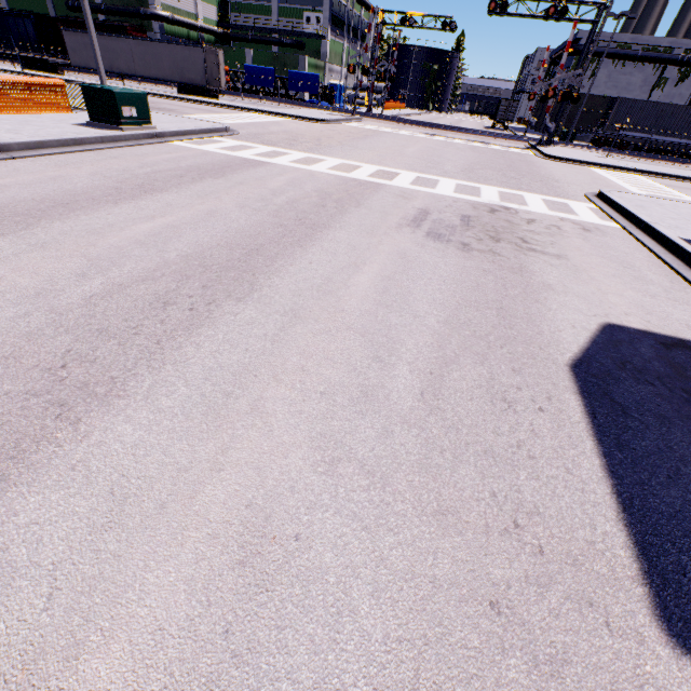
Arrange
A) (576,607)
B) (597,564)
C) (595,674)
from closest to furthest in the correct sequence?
(595,674), (576,607), (597,564)

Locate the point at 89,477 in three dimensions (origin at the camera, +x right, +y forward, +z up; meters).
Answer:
(-1.64, 2.21, -0.85)

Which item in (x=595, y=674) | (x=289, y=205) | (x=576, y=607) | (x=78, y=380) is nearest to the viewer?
(x=595, y=674)

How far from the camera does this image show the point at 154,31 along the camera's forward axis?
42.8m

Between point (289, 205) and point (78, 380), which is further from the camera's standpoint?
point (289, 205)

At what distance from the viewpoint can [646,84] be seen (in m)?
42.1

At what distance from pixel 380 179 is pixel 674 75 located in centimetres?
5490

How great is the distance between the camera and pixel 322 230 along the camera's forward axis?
6520mm

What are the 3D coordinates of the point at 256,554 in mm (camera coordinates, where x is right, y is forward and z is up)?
(-507, 1967, -1189)

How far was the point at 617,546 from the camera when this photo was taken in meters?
2.24

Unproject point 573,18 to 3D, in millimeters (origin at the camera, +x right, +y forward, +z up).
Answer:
(16451, 24891, 23529)

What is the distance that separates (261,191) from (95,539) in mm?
7946

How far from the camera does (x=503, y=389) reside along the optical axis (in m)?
3.38

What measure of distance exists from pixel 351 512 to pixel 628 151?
4492 centimetres

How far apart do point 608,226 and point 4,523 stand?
12.5 meters

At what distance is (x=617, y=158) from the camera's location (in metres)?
29.1

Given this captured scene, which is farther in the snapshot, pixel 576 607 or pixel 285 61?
pixel 285 61

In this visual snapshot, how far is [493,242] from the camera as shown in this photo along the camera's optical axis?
7113mm

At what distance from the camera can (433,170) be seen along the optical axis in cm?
1381

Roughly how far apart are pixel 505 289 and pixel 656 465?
3.07 m

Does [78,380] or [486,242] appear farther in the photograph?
[486,242]

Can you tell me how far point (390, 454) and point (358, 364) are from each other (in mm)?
1056

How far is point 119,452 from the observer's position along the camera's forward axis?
7.80 ft
